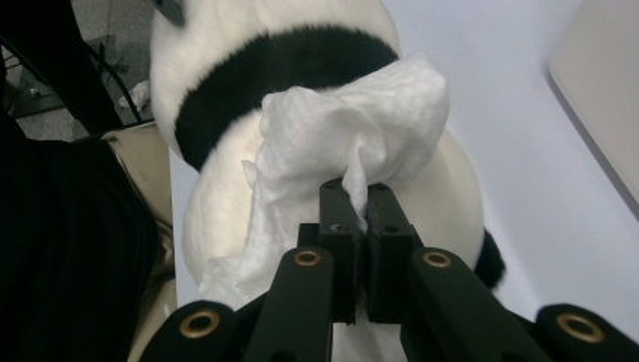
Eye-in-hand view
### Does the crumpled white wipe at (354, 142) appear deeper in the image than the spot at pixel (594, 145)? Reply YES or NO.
NO

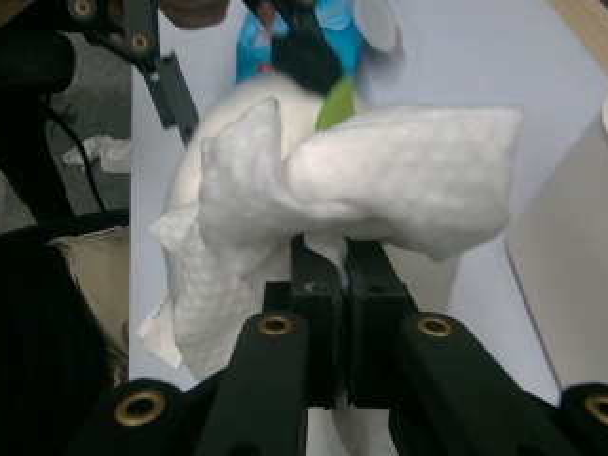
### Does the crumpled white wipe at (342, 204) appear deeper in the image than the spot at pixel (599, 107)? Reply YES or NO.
NO

